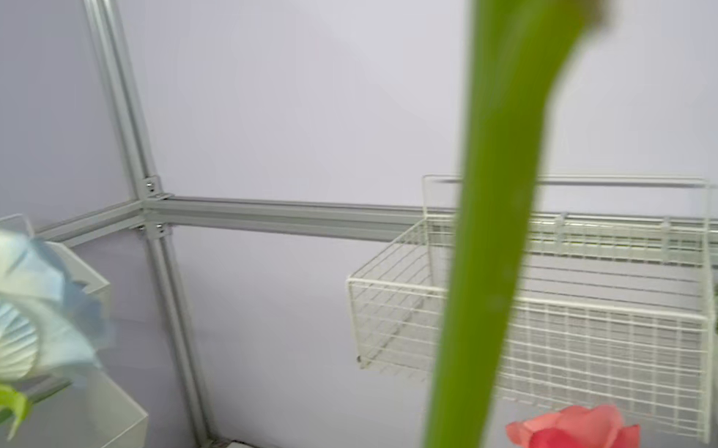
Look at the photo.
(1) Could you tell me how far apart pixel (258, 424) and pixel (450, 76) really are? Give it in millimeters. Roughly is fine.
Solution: Around 629 millimetres.
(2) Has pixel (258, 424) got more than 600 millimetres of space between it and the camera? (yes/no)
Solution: yes
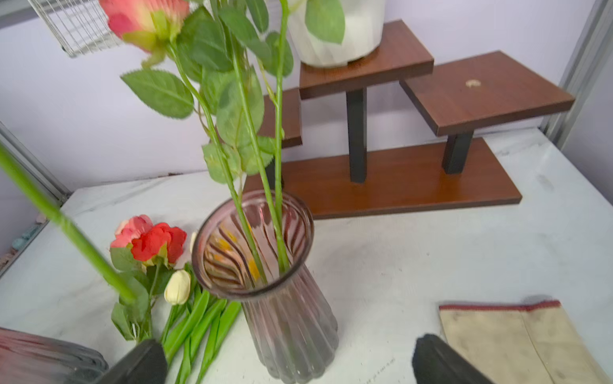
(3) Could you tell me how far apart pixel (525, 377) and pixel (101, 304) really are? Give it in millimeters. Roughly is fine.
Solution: Around 600 millimetres.
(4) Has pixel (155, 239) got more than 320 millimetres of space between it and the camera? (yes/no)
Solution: yes
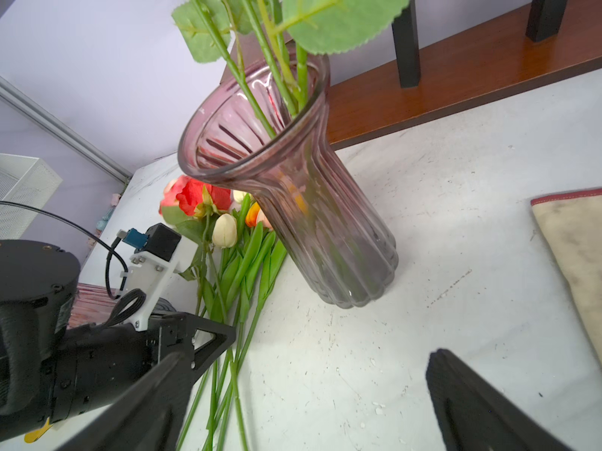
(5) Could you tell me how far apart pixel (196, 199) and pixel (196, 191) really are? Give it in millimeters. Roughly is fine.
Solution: Around 13 millimetres.
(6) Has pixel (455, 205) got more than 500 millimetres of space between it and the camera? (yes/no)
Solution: no
